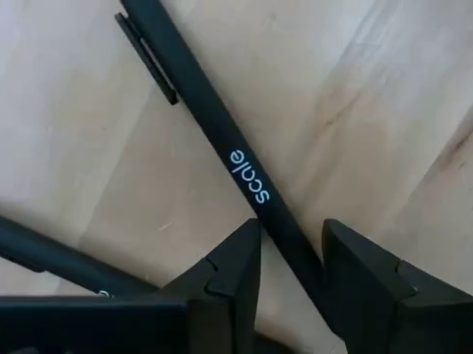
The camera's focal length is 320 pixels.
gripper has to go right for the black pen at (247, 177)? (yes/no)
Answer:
No
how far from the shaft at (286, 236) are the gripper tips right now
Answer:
About 1.0 cm
